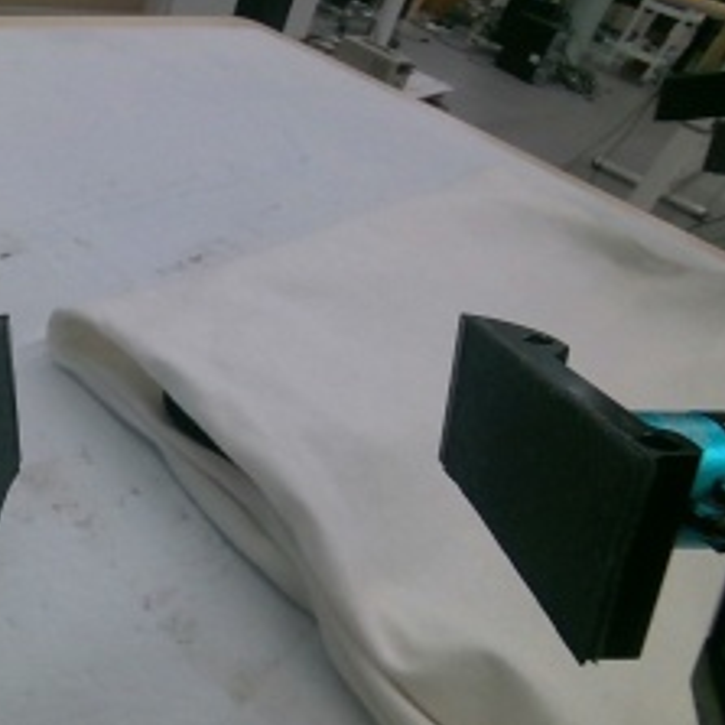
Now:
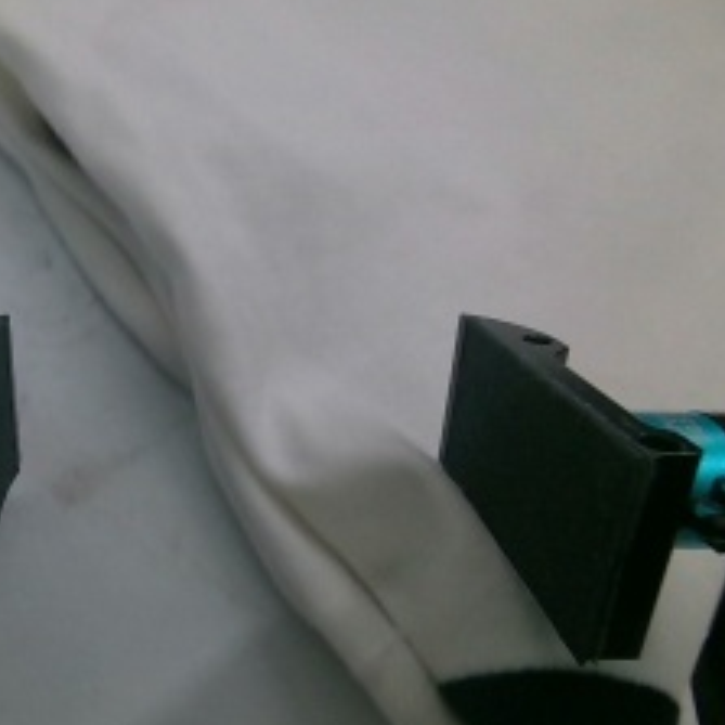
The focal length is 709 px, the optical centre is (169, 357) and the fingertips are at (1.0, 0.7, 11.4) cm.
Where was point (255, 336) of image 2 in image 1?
[356, 566]
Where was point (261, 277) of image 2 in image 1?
[351, 523]
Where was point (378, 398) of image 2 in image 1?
[442, 603]
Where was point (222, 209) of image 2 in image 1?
[319, 475]
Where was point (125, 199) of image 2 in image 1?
[257, 473]
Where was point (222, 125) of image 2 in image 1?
[306, 413]
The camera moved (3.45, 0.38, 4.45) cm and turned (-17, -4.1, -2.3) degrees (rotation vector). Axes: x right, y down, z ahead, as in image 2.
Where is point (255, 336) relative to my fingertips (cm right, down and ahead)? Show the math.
In image 1: (356, 566)
Lens distortion: small
With the camera's turn undone = (356, 566) rotated by (17, 4.1, 2.3) degrees = (398, 360)
Shift in x = 398 - 255 = 143 px
Pixels from centre = 398 - 169 = 229 px
Depth = (focal length * move right - pixels from centre * move ahead) / shift = (709 * 3.45 - 229 * 4.45) / 143 = (2446.05 - 1019.05) / 143 = 1427 / 143 = 10.0 cm
Right of the camera = (x - centre x) * depth / focal length = (255 - 169) * 10.0 / 709 = 1.2 cm
Down from the camera = (y - centre y) * depth / focal length = (336 - 357) * 10.0 / 709 = -0.3 cm
Offset = (right, down, depth) - fingertips = (1.2, -0.3, 10.0) - (1.0, 0.7, 11.4) = (0.2, -1.0, -1.4) cm
Between the fingers? maybe
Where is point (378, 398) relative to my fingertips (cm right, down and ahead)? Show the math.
In image 1: (442, 603)
Lens distortion: small
With the camera's turn undone = (442, 603) rotated by (17, 4.1, 2.3) degrees = (479, 398)
Shift in x = 479 - 378 = 101 px
Pixels from centre = 479 - 169 = 310 px
Depth = (focal length * move right - pixels from centre * move ahead) / shift = (709 * 3.45 - 310 * 4.45) / 101 = (2446.05 - 1379.5) / 101 = 1066.55 / 101 = 10.6 cm
Right of the camera = (x - centre x) * depth / focal length = (378 - 169) * 10.6 / 709 = 3.1 cm
Down from the camera = (y - centre y) * depth / focal length = (398 - 357) * 10.6 / 709 = 0.6 cm
Offset = (right, down, depth) - fingertips = (3.1, 0.6, 10.6) - (1.0, 0.7, 11.4) = (2.1, -0.1, -0.8) cm
Between the fingers? maybe
